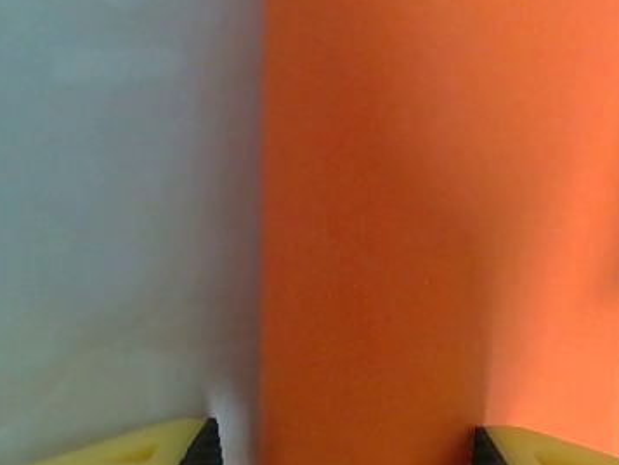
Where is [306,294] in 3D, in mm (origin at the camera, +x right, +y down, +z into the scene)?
(0, 8, 95)

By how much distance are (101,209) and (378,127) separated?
0.04m

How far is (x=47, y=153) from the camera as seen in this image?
0.248 feet

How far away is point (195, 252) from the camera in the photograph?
8.8 centimetres

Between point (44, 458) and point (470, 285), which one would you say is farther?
point (470, 285)

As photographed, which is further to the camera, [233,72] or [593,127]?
[593,127]

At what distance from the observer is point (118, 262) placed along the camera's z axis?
83mm

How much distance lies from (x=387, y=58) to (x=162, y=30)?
0.03 m

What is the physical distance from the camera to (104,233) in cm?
8.1

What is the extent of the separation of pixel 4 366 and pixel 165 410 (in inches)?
0.85

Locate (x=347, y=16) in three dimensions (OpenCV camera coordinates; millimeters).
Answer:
(5, -27, 85)

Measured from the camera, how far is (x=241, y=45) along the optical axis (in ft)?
0.27

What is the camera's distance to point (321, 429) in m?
0.10

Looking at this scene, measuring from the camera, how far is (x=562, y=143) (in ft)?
0.36

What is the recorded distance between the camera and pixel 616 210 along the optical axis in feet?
0.40

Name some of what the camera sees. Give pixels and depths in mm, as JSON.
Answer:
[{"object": "paper", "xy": [475, 132], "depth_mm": 99}]

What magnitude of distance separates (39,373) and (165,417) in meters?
0.02
